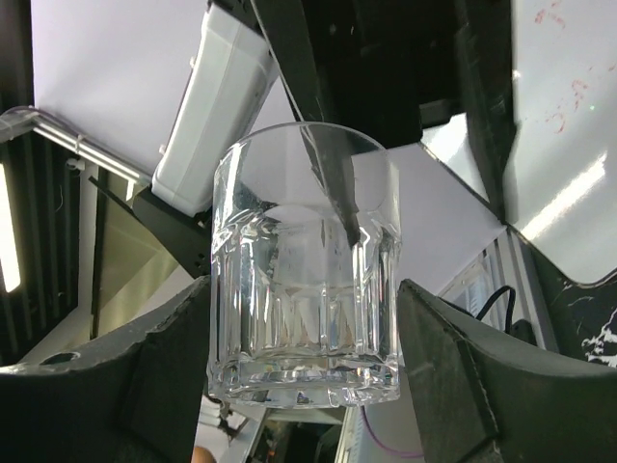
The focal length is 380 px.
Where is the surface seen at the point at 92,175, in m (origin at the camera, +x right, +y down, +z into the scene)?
(-1.638, -0.450, 2.784)

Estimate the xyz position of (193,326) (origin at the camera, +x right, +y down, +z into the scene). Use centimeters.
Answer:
(-3.3, 2.5, 10.5)

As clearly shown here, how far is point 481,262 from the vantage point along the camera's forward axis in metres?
0.672

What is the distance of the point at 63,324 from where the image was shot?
360.0 centimetres

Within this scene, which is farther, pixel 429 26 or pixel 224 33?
pixel 224 33

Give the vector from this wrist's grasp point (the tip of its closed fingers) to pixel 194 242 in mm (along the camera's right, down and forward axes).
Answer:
(-108, -13, 203)

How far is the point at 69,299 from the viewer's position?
11.586ft

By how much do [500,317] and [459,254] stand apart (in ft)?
0.638

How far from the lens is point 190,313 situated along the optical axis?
0.348 feet

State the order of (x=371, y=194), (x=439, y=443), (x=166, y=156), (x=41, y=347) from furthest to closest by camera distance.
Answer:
(x=41, y=347)
(x=166, y=156)
(x=371, y=194)
(x=439, y=443)

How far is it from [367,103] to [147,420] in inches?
6.19

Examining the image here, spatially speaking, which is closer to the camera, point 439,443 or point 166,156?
point 439,443

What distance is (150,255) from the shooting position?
10.607ft

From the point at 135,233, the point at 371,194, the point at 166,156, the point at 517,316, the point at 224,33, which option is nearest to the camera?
the point at 371,194

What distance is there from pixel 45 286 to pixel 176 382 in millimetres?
3752

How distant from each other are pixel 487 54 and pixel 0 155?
110.79 inches

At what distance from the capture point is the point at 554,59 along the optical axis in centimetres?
38.8

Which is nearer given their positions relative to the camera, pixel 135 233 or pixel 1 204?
pixel 1 204

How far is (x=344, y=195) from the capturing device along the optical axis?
0.398 ft

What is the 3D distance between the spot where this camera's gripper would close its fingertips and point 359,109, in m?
0.090

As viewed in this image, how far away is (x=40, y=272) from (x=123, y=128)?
9.462ft

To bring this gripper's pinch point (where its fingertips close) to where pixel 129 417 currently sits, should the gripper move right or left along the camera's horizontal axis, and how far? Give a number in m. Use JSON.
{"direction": "left", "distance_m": 0.031}

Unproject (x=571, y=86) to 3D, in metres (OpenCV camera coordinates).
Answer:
(0.263, -0.152, 0.379)

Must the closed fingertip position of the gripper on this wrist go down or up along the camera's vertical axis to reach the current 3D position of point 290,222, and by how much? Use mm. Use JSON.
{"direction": "up", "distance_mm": 23}

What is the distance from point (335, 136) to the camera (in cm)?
12.7

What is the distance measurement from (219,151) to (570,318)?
16.54 inches

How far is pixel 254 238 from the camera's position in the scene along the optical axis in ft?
0.391
